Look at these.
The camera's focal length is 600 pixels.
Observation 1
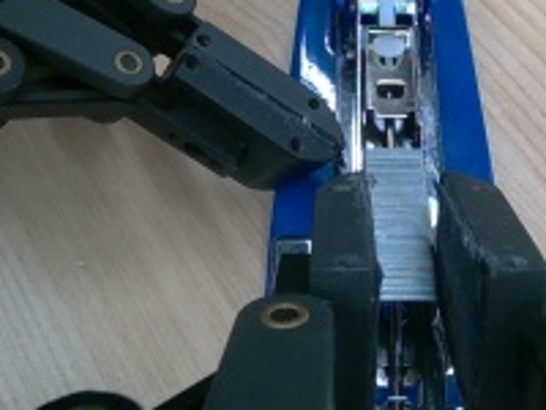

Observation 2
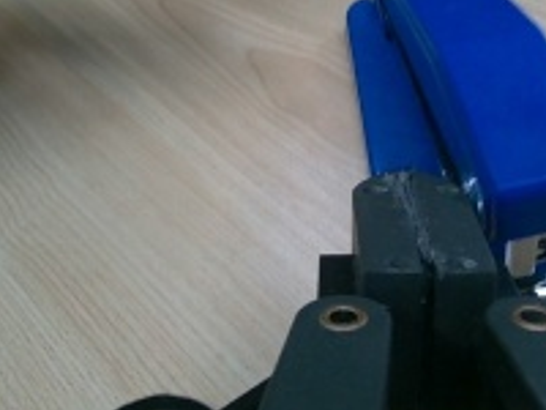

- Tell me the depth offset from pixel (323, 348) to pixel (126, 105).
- That's about 150 mm.
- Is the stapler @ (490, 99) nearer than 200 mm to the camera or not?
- Yes
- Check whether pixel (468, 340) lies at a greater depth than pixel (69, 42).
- No
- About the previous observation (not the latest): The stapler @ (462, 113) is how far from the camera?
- It's 150 mm away.
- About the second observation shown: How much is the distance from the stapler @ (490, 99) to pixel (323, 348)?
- About 50 mm, straight-line.
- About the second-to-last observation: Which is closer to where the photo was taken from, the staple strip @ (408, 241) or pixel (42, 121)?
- The staple strip @ (408, 241) sits closer.
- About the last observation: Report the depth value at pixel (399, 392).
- It's about 80 mm away.
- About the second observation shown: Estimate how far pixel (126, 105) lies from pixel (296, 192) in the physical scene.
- About 78 mm, straight-line.
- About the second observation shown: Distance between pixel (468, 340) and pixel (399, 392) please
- Somewhere around 12 mm.
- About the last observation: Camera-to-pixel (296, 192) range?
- Pixel (296, 192) sits about 175 mm away.
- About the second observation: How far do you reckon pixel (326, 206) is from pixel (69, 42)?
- About 140 mm.
